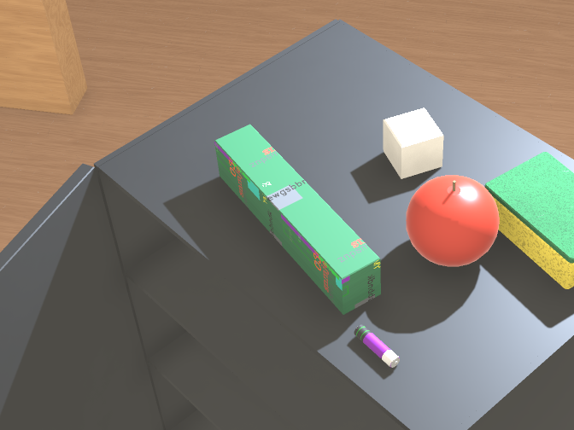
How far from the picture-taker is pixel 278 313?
0.93m

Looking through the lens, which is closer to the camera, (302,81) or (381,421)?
(381,421)

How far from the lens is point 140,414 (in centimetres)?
132.0

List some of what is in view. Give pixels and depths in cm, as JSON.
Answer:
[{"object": "battery", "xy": [377, 345], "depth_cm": 88.8}, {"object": "box", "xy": [299, 219], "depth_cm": 94.0}, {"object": "sponge", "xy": [559, 219], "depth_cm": 92.9}, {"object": "cube", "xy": [412, 142], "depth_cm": 100.3}]

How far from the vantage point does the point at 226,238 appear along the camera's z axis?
0.99 m

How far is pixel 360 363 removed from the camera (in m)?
0.89

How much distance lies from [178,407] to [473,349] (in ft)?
1.90

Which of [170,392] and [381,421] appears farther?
[170,392]

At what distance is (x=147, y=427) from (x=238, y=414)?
17.1 cm

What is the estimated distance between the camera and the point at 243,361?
108.7cm

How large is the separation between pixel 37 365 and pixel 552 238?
50.3 centimetres

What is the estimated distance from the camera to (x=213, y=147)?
42.43 inches

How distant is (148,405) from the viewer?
1.33m

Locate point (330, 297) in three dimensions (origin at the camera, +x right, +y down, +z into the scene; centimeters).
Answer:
(3.6, 6.8, 93.1)

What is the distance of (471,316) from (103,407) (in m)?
0.49

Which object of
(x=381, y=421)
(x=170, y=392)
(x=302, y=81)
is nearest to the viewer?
(x=381, y=421)

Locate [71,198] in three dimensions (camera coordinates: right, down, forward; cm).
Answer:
(-20.0, -1.5, 105.1)

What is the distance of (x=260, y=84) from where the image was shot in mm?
1139
